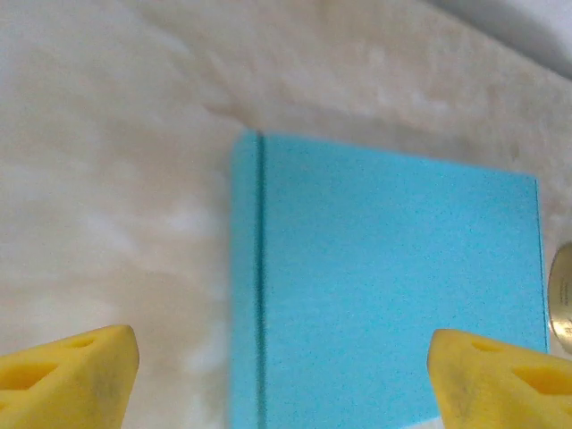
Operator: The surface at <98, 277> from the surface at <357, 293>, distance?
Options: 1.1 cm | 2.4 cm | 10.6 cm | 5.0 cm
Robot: 10.6 cm
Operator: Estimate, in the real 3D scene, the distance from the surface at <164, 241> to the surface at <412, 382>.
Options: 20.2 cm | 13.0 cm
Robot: 13.0 cm
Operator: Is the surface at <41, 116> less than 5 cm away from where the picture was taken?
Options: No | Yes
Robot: No
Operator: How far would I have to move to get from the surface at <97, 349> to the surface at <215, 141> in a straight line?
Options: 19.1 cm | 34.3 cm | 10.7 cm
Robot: 10.7 cm
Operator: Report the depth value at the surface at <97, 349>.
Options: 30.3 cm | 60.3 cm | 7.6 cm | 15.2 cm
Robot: 7.6 cm
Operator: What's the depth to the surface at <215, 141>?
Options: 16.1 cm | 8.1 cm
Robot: 16.1 cm
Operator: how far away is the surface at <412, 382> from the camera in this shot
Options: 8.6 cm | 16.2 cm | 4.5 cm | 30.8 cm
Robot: 16.2 cm
